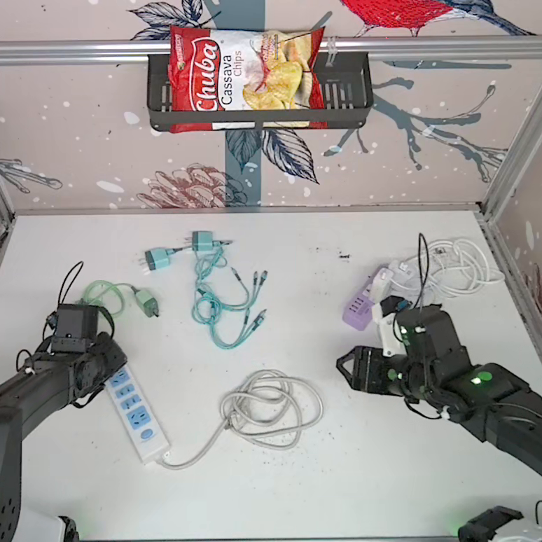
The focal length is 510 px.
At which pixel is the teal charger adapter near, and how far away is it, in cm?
(156, 260), 111.7 cm
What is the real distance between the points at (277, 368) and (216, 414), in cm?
14.5
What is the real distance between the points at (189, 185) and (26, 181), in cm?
39.1
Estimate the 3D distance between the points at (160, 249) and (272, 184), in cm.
32.3
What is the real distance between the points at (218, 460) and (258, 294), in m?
0.356
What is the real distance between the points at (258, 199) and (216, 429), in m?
0.596
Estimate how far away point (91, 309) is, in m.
0.776
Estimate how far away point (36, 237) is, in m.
1.234
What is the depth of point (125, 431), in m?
0.875
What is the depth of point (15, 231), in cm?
123.0
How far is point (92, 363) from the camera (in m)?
0.735
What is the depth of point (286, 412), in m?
0.909
